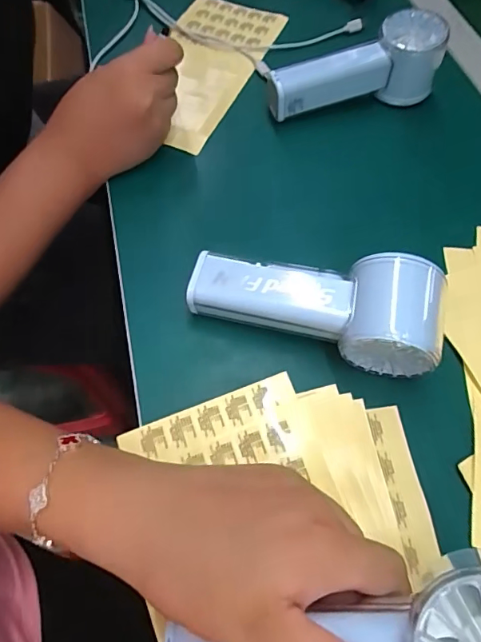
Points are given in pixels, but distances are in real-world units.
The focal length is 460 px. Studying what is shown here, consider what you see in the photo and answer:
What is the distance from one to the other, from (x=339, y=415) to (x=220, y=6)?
43.7 centimetres

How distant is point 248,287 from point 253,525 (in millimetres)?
139

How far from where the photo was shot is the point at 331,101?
1.247ft

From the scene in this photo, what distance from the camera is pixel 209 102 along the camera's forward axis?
0.396 m

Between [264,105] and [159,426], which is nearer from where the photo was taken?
[159,426]

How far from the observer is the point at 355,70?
363 mm

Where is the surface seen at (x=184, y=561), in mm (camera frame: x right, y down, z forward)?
(-20, 88, 179)

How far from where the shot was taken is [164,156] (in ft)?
1.204

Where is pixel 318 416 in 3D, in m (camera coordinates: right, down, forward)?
(0.046, 0.055, 0.279)

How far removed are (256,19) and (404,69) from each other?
183 mm

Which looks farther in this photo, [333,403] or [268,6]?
[268,6]

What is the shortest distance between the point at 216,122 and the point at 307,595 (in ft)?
1.135

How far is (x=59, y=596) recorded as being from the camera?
0.431 metres

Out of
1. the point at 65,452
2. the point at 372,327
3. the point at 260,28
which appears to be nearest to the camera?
the point at 65,452

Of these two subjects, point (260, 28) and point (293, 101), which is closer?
point (293, 101)

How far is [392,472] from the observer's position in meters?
0.268

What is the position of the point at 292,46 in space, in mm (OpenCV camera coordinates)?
(52, -273, 431)

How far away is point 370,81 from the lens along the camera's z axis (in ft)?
1.232

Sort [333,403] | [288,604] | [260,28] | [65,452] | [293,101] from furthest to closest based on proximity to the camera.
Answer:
1. [260,28]
2. [293,101]
3. [333,403]
4. [65,452]
5. [288,604]

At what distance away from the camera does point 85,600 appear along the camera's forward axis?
433mm

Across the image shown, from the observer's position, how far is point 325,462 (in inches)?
10.49

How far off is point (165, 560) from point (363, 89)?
37.7 centimetres

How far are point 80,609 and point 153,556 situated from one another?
1.037 feet
